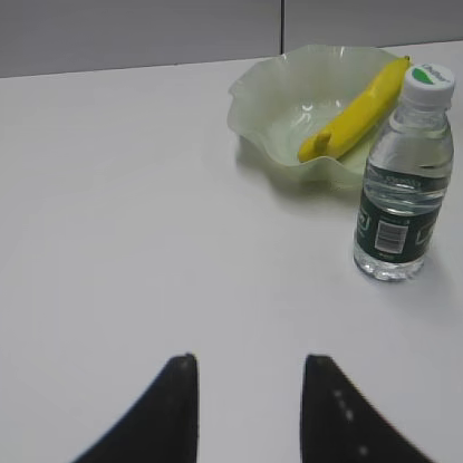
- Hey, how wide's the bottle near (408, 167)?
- About 5.5 centimeters
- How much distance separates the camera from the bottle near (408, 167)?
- About 36.5 centimeters
